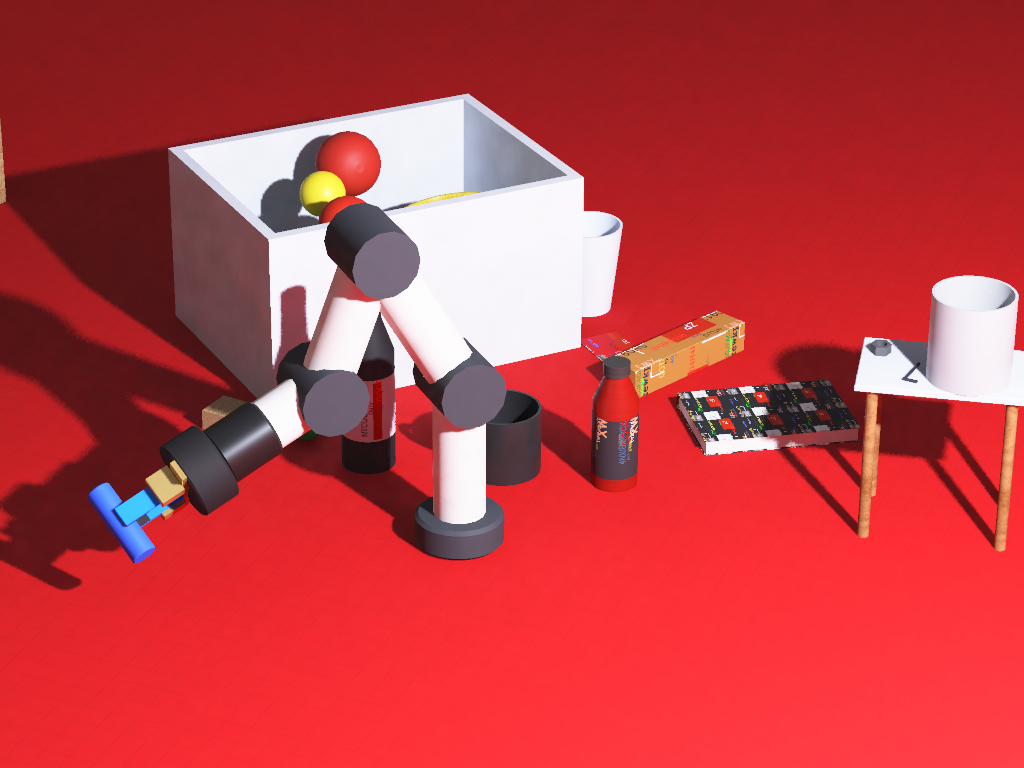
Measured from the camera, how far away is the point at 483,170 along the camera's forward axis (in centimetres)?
381.7

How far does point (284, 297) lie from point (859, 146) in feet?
3.644

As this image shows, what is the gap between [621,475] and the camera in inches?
132.76

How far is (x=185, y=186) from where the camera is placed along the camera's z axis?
11.975ft

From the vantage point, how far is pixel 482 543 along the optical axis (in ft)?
10.628

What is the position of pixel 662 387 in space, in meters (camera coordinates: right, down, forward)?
(0.176, 0.004, 3.610)

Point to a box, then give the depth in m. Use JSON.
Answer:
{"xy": [684, 351], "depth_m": 3.616}

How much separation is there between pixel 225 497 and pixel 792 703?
60.4 cm

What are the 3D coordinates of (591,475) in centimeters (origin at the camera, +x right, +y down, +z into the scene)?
(8.7, 10.0, 339.4)

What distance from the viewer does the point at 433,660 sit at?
3067mm

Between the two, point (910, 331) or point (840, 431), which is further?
point (910, 331)

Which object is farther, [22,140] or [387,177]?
[22,140]

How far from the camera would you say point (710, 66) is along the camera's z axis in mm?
4552

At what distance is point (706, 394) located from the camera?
3555 millimetres

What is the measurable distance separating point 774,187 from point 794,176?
0.049m

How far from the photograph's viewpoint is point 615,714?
298.1 cm

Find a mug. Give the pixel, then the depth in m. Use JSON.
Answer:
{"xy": [971, 335], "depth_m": 3.158}

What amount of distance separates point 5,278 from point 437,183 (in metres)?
0.554

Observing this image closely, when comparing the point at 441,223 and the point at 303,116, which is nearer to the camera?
the point at 441,223
